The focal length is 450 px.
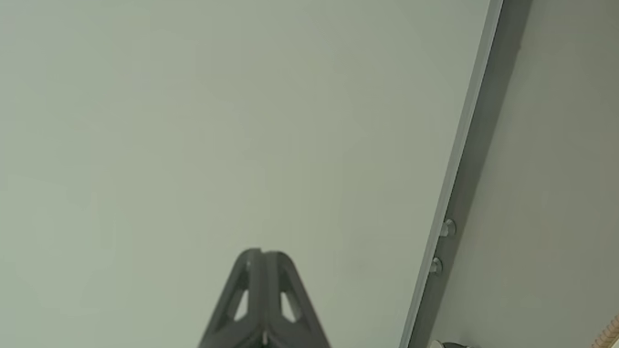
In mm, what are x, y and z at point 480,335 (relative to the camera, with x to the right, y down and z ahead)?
(310, 296, 838)

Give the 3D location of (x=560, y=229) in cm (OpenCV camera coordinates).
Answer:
(34.7, 8.0, 67.1)

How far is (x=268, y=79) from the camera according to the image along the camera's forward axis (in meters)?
0.679

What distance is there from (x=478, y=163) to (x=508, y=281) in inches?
8.57

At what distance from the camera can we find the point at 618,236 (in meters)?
0.580

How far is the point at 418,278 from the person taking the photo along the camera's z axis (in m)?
0.905

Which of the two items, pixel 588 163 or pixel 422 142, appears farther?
pixel 422 142

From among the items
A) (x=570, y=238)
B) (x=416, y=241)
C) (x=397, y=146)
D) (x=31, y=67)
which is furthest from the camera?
(x=416, y=241)

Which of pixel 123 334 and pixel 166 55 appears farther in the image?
pixel 123 334

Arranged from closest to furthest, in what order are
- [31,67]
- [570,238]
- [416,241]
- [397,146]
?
[31,67] → [570,238] → [397,146] → [416,241]

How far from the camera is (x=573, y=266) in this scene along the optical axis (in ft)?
2.109

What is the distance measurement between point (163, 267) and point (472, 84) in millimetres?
582

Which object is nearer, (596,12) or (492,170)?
(596,12)

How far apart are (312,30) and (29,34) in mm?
381

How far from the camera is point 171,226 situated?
0.725 m

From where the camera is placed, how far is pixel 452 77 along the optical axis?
2.432ft

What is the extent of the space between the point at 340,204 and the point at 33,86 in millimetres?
507

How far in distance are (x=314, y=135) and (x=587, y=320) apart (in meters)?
0.450

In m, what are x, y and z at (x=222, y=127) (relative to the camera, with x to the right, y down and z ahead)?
(-0.134, -0.071, 0.688)

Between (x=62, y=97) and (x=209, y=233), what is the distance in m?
0.309

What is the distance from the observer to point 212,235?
0.751 meters

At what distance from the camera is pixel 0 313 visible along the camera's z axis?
68.8 centimetres

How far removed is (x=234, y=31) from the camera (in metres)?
0.642
